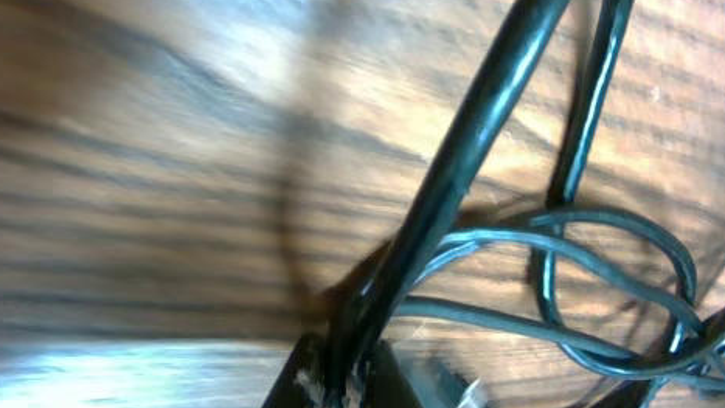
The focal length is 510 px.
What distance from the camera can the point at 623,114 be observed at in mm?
114

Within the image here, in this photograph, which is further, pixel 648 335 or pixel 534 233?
pixel 648 335

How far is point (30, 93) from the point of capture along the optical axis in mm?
60

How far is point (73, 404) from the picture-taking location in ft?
0.274

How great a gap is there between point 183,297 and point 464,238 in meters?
0.056

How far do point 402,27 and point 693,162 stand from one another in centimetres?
10.4

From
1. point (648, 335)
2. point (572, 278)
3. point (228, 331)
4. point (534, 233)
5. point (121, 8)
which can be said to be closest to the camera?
point (121, 8)

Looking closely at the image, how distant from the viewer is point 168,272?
8.0cm

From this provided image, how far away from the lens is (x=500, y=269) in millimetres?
122

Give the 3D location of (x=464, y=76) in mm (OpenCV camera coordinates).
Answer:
(18, -23, 89)

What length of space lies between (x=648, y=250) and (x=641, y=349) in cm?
4.9

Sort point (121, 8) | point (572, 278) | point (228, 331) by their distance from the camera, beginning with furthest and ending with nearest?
point (572, 278)
point (228, 331)
point (121, 8)

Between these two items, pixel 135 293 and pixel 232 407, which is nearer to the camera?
pixel 135 293

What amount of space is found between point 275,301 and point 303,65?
44 millimetres

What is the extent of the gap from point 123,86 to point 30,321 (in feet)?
0.126

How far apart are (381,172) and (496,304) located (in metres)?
0.057

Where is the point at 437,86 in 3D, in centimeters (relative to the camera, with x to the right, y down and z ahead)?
(1.3, -2.1, 8.7)

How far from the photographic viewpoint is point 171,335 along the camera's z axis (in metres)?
0.086

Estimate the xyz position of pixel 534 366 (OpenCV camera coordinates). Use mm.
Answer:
(50, 47, 148)

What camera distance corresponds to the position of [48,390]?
0.080 metres

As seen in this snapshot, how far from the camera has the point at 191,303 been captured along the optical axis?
8.5 centimetres

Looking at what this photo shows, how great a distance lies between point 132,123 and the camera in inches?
2.64

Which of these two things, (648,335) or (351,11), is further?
(648,335)
